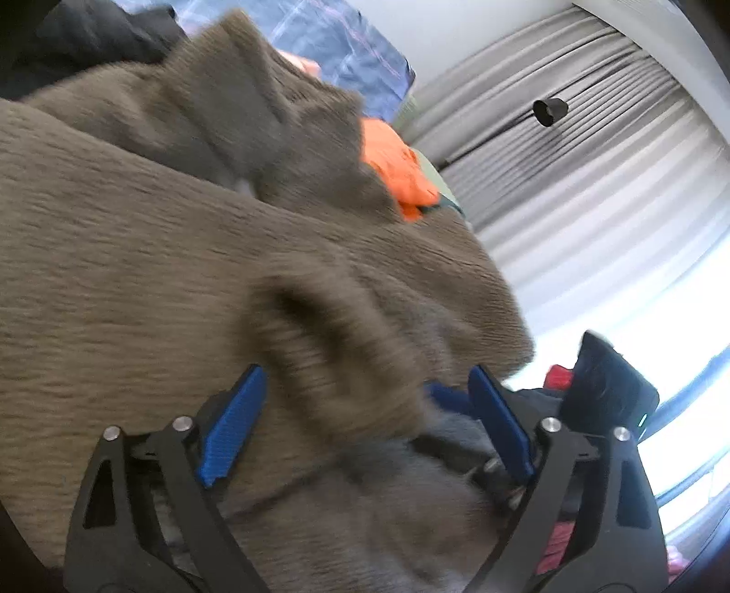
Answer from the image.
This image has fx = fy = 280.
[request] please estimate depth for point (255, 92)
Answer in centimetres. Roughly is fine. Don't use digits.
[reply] Fifteen centimetres
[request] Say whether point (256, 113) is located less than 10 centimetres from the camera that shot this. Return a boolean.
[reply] False
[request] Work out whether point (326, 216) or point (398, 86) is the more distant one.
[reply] Point (398, 86)
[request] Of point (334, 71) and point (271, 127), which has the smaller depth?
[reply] Point (271, 127)
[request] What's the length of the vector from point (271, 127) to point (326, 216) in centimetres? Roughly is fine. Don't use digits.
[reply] Eleven centimetres
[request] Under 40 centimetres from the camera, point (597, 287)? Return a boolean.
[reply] False
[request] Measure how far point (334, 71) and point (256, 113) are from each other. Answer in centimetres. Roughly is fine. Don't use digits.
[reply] Ninety-one centimetres
